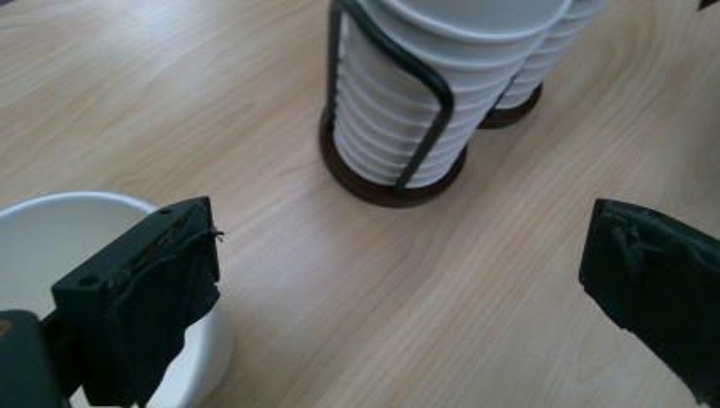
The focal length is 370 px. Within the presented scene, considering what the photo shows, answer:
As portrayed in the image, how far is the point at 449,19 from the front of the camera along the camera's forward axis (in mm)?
126

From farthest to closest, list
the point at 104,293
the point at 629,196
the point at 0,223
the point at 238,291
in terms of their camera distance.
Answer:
the point at 629,196, the point at 238,291, the point at 0,223, the point at 104,293

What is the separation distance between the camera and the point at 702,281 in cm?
6.2

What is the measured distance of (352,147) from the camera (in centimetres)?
22.5

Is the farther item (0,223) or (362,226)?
(362,226)

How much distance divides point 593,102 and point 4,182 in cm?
43.6

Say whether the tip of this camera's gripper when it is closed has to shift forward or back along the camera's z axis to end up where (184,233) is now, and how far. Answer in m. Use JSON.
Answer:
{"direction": "back", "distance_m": 0.035}

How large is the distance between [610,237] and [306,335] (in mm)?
173

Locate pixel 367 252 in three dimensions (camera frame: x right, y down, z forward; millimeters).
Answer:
(5, 31, 236)

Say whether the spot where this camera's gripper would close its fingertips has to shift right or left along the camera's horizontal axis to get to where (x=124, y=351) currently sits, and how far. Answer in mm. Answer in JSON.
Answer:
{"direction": "left", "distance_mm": 49}

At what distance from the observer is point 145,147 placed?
0.810 feet

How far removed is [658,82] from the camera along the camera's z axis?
336mm

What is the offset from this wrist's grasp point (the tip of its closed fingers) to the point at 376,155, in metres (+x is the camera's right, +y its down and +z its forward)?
(-0.001, -0.030, 0.103)

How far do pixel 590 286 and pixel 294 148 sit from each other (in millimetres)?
210

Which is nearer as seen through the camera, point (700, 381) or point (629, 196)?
point (700, 381)

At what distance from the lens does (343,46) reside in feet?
0.570

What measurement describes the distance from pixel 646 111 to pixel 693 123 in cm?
4.4

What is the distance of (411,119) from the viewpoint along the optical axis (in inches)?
6.92

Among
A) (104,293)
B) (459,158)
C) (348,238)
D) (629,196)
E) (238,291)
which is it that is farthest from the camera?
(629,196)

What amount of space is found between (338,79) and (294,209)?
0.089 metres

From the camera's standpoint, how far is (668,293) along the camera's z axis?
6.7cm

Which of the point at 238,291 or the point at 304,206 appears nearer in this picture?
the point at 238,291

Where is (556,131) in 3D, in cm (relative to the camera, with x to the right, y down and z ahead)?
(15.9, -5.9, 29.7)

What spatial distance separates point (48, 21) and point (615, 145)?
0.456 meters

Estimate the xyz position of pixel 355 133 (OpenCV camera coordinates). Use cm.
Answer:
(-0.2, -4.0, 21.0)

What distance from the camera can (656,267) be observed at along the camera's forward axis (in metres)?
0.069

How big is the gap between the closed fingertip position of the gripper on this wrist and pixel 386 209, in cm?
13.9
